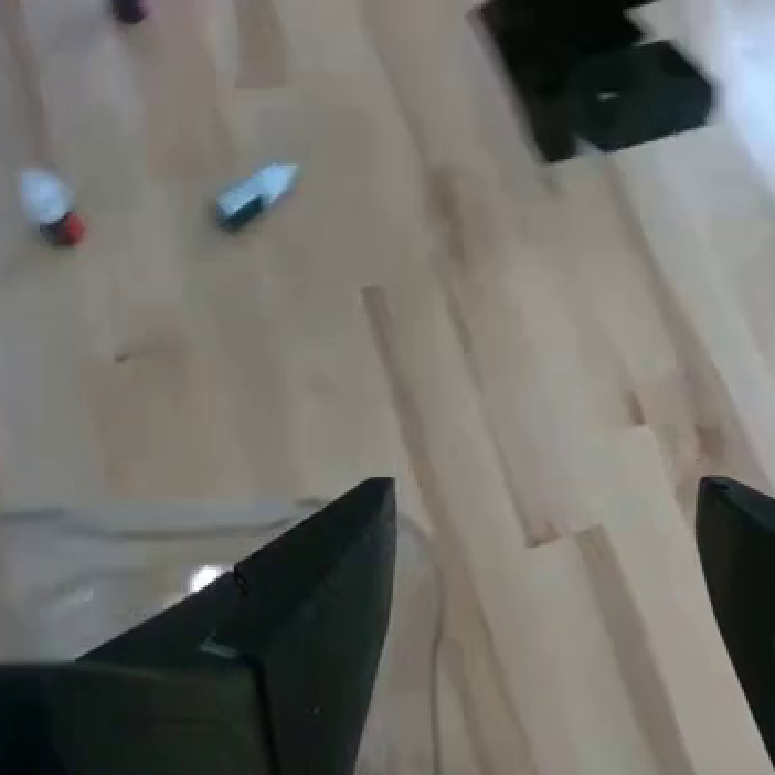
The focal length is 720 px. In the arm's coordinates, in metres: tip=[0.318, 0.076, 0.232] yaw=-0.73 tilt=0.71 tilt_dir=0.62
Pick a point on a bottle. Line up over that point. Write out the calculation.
Bottle: at (45, 195)
Going straight down, the gripper lands at: (423, 601)
Gap right in the picture ≈ -0.178 m
Gap up in the picture ≈ 0.169 m
Picture right, in the arm's axes = (cos(yaw), sin(yaw)) = (cos(-0.73), sin(-0.73)) = (0.745, -0.667)
Picture up, in the arm's axes = (-sin(yaw), cos(yaw)) = (0.667, 0.745)
Move = gap right · picture right + gap up · picture up = -0.178 · (0.745, -0.667) + 0.169 · (0.667, 0.745) = (-0.020, 0.245) m
Goal = tip + move = (0.318, 0.076) + (-0.020, 0.245) = (0.298, 0.321) m
Distance to move = √((-0.020)² + 0.245²) = 0.246 m
Already lined up (within 0.02 m)? 0.246 ≥ 0.02, so no
